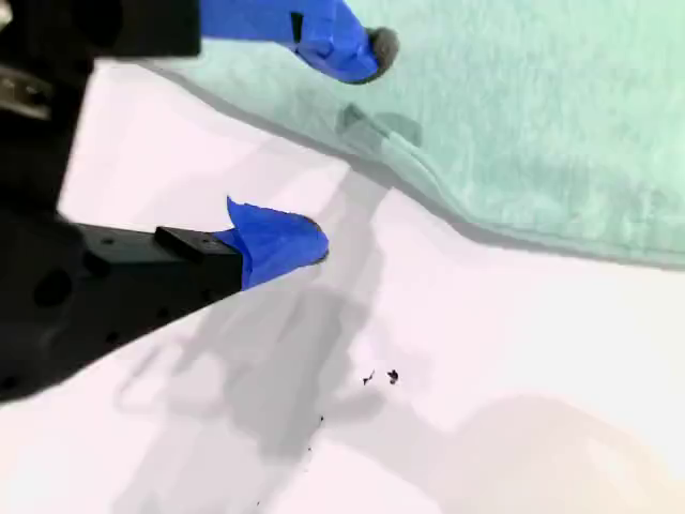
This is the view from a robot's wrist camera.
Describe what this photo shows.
A black gripper with blue-wrapped fingertips reaches in from the left over a white surface. A pale green cloth lies across the upper right, with a small fold near its edge. Soft grey shadows and a few small dark marks show on the white surface.
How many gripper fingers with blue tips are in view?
There are two gripper fingers with blue tips.
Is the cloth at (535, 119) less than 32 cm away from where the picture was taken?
yes
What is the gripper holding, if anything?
Nothing that can be seen.
